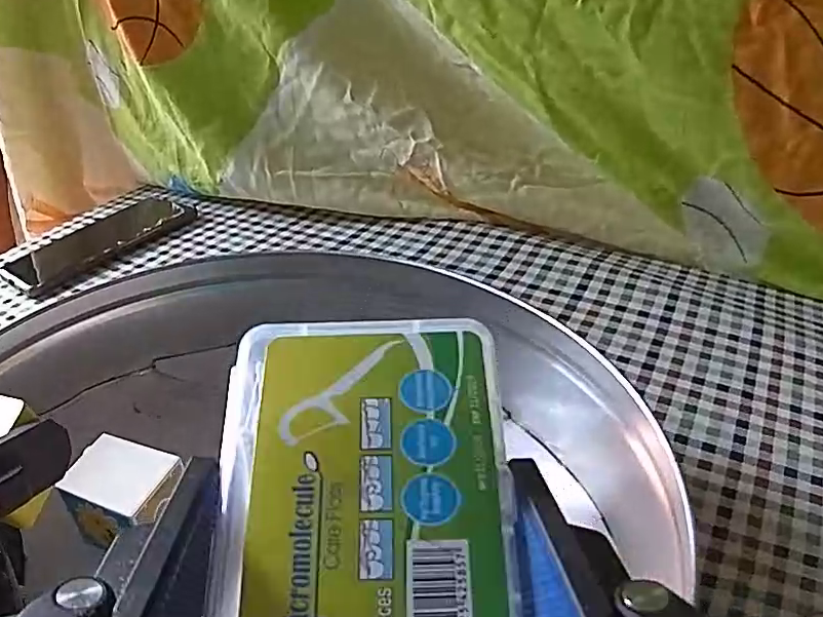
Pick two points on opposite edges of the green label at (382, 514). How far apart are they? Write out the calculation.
Physical size: about 4.1 cm
Opposite edges: (247, 514), (500, 514)
Size in pixels = 500 - 247 = 253 px
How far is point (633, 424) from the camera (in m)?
0.178
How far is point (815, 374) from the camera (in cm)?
27.1
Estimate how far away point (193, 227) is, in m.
0.489
